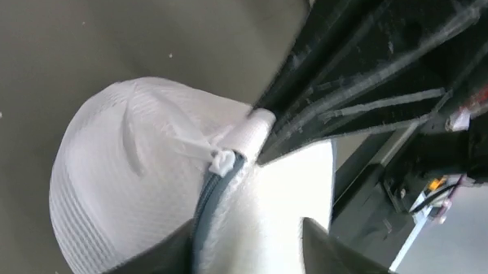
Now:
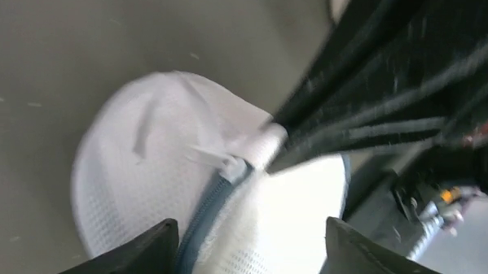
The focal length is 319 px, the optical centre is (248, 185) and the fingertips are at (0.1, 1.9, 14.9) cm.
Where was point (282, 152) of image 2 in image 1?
[272, 139]
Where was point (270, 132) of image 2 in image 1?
[258, 118]
